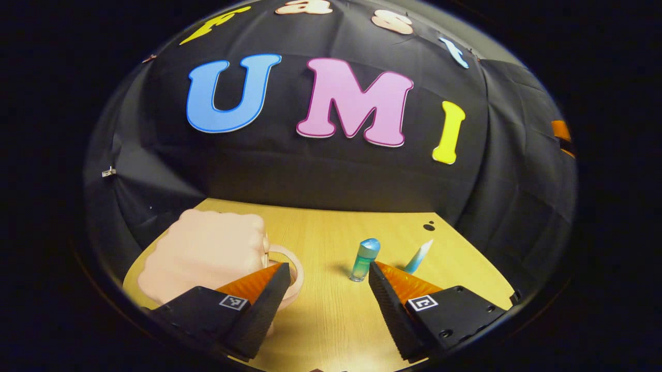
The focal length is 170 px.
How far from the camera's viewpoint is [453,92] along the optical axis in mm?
443

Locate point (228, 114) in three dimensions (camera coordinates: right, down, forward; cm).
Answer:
(-32.5, -26.0, 39.0)

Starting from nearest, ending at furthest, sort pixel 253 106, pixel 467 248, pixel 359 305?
pixel 359 305 < pixel 253 106 < pixel 467 248

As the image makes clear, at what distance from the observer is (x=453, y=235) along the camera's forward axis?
0.56 metres

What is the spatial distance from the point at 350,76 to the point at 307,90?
0.14 metres

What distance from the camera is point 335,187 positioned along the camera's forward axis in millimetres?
598

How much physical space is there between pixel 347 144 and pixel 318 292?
1.548ft

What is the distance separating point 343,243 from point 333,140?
14.19 inches

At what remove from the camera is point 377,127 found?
0.48m

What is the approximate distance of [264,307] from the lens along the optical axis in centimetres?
6.9

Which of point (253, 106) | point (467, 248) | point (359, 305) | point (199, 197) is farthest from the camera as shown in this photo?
point (199, 197)

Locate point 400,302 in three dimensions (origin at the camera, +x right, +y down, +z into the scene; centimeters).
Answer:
(3.9, 7.7, 7.2)

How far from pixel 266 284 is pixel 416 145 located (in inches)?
23.93

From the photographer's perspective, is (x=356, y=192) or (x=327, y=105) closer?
(x=327, y=105)

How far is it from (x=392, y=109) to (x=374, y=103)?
0.07m

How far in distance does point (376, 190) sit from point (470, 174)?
0.55 metres

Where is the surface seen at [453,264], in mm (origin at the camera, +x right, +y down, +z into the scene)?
(393, 283, 390)

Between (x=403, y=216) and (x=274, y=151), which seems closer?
(x=274, y=151)

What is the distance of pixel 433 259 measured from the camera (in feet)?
1.40

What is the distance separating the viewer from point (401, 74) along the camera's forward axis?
39.3 cm

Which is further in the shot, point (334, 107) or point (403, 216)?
point (403, 216)

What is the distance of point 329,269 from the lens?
38.4 centimetres

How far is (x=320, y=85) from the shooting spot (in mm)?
389
